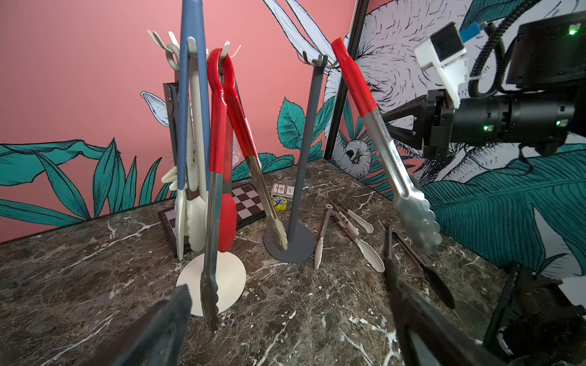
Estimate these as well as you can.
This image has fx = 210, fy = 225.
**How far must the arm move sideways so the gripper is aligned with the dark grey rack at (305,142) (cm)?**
right: 3.6 centimeters

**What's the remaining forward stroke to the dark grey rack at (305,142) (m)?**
0.333 meters

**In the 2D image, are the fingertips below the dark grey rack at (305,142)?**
yes

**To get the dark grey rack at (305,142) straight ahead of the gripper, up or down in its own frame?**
down

